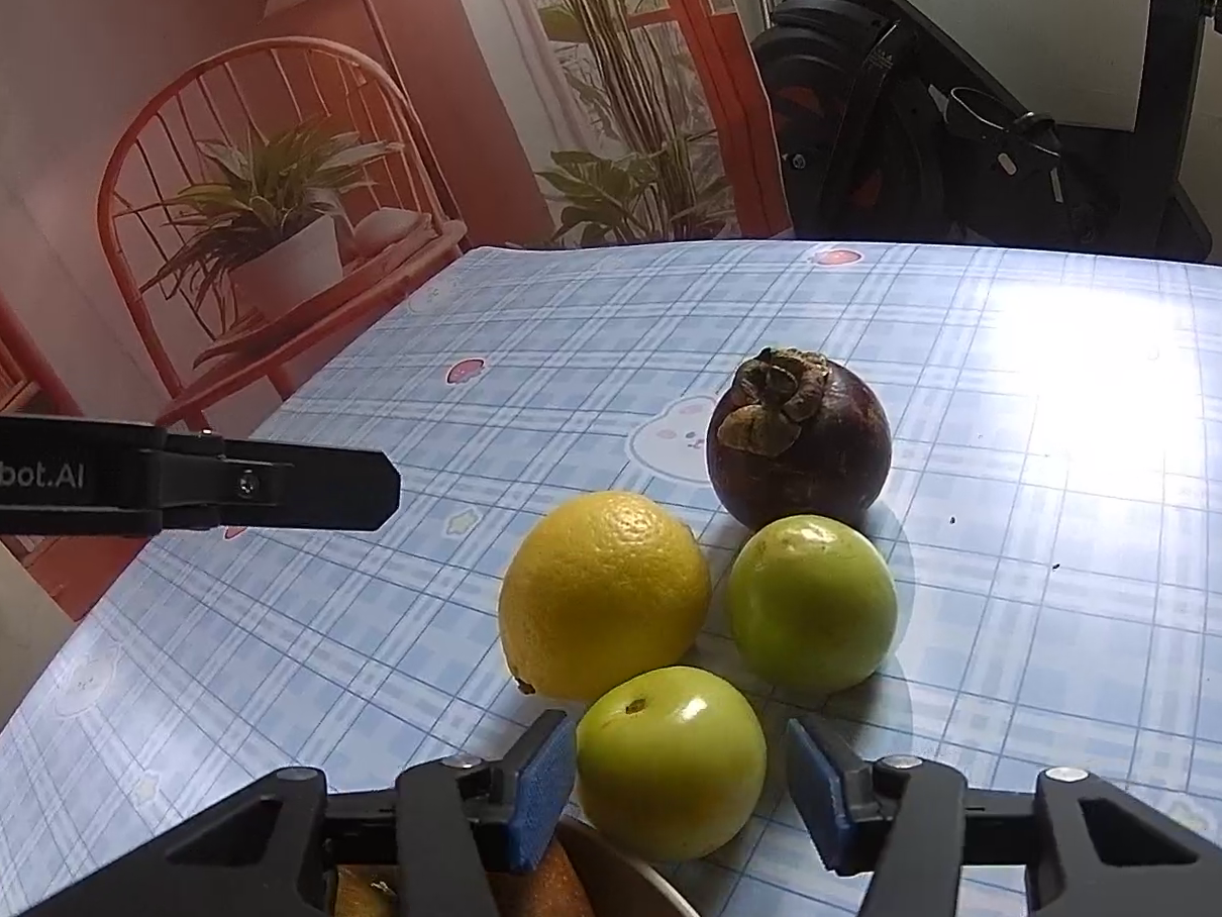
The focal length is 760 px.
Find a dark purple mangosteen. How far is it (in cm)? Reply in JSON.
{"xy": [798, 443], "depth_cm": 21.4}
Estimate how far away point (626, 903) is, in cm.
14.1
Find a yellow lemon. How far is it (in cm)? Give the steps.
Pixel: (603, 595)
Endpoints: (500, 637), (700, 546)
Span in pixels = sqrt((700 - 500)**2 + (637 - 546)**2) = 220 px
Actual span ~ 6.2 cm
Distance from the camera = focal length * actual span / span in pixels = 760 * 6.2 / 220 = 21.4 cm
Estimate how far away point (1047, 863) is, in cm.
7.1
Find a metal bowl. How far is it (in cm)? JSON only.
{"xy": [641, 888], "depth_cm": 13.7}
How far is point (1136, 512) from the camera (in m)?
0.21
